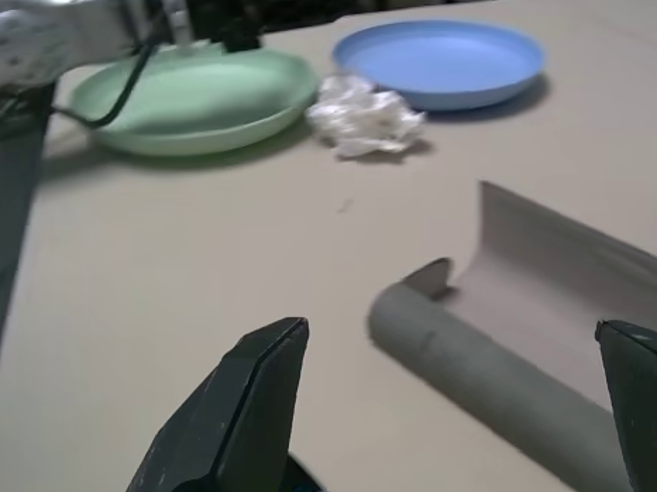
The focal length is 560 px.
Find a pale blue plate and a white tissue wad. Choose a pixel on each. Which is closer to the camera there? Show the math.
Pale blue plate: pixel (444, 64), depth ≈ 52.8 cm
White tissue wad: pixel (363, 120), depth ≈ 38.7 cm
Comparison: 38.7 < 52.8
Closer: white tissue wad
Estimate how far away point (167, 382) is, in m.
0.239
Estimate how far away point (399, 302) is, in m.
0.248
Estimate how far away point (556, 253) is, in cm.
26.7
